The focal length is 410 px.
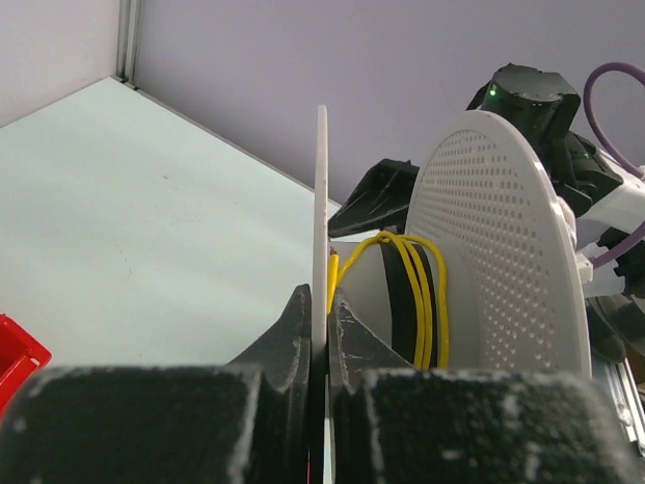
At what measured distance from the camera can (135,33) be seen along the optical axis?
0.822 meters

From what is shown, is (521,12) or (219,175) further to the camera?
(219,175)

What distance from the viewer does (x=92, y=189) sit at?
0.642 m

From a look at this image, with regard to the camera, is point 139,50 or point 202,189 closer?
point 202,189

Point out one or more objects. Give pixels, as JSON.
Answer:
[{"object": "thin yellow cable", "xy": [418, 293]}]

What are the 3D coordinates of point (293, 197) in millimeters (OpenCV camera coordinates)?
(-59, -89, 825)

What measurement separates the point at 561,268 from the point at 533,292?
0.044 ft

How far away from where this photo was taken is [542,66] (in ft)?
2.205

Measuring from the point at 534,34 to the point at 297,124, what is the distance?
17.87 inches

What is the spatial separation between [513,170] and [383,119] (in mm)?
705

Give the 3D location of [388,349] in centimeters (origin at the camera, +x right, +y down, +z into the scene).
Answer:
(1.4, 2.3, 8.6)

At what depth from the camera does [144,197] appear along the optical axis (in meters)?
0.674

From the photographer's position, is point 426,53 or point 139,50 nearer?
point 426,53

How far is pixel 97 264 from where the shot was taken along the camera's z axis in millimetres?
567

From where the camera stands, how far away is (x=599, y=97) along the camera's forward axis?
67.5cm

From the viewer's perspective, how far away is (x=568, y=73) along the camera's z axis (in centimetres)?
66.6

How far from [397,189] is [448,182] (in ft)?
0.469

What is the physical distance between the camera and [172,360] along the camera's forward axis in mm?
525
